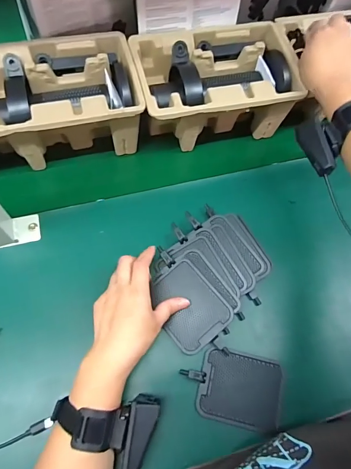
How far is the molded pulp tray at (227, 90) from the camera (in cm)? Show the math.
Opposite edges: (143, 96), (298, 70)
Real size ≈ 23.7 cm
Size in the image = √((298 − 143)² + (96 − 70)²) = 157 px
Focal length ≈ 340 px
Depth = focal length × real size / size in the image = 340 × 23.7 / 157 = 51.3 cm
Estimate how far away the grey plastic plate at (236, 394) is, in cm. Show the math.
Opposite edges: (178, 372), (280, 401)
Real size ≈ 12.5 cm
Size in the image = √((280 − 178)² + (401 − 372)²) = 106 px
Depth = focal length × real size / size in the image = 340 × 12.5 / 106 = 40.1 cm
